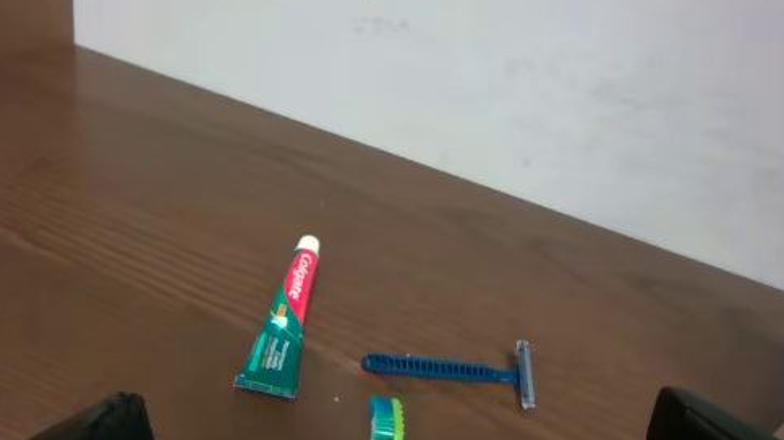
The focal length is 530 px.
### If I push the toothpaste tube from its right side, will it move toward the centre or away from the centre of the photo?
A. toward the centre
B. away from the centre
B

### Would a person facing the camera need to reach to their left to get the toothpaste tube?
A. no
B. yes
A

